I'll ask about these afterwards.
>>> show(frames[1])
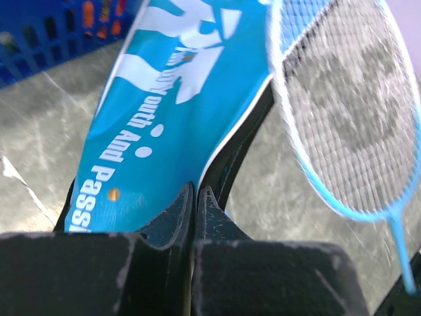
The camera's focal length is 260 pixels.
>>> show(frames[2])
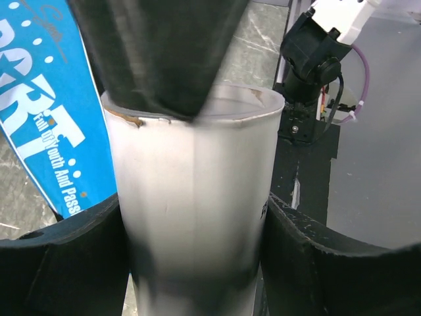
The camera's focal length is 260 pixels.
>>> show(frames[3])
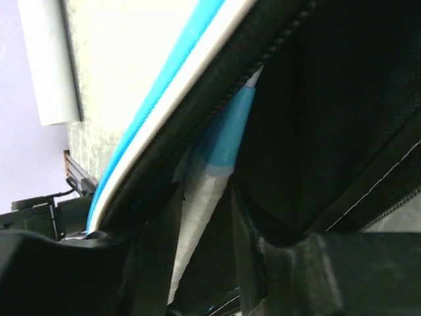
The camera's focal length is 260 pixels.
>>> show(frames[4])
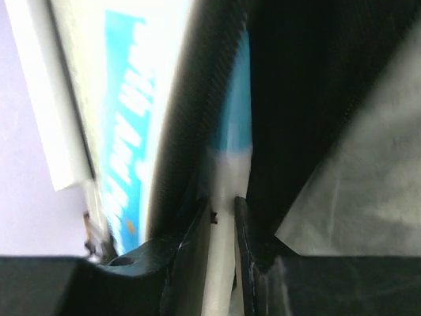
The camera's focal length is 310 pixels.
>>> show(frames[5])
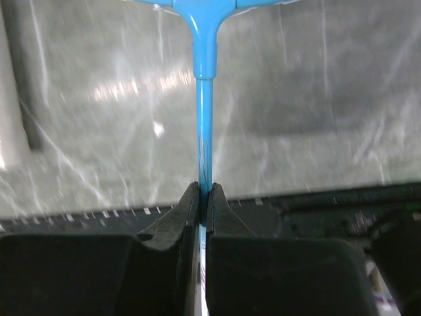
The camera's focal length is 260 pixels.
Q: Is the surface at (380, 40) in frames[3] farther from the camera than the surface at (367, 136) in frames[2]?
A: no
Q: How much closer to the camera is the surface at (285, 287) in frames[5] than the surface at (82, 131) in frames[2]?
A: 400 millimetres
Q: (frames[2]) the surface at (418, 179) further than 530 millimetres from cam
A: no
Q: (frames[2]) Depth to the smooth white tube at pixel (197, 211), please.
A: 80 millimetres
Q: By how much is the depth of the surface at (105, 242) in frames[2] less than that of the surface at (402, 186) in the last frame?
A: 105 millimetres
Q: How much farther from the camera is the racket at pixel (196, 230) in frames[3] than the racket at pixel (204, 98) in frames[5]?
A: 35 millimetres
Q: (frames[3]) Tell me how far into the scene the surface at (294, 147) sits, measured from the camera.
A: 138 millimetres
